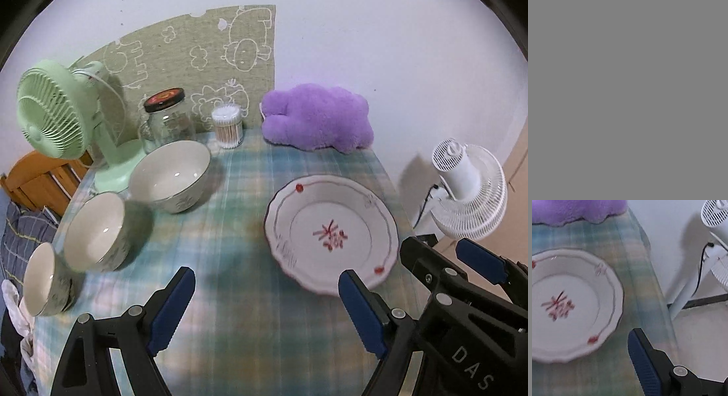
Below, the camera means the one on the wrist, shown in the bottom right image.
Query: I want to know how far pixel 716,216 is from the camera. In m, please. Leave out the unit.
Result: 0.373
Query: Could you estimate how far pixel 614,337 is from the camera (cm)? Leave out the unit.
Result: 26.2
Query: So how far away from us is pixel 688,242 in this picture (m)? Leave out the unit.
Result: 0.650
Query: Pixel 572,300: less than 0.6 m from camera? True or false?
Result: true
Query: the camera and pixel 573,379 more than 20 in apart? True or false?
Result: false
